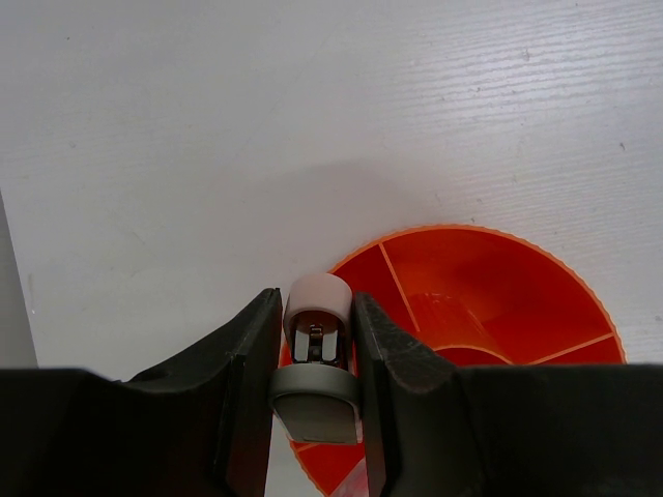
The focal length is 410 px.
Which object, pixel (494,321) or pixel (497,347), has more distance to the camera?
Pixel (494,321).
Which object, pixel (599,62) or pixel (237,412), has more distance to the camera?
Pixel (599,62).
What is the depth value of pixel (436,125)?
25.3cm.
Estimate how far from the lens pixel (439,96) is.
25.1cm.
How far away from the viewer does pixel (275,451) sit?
28.8cm.
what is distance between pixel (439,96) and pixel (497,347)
15.8cm.
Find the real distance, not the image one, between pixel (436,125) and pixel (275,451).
24.8cm.
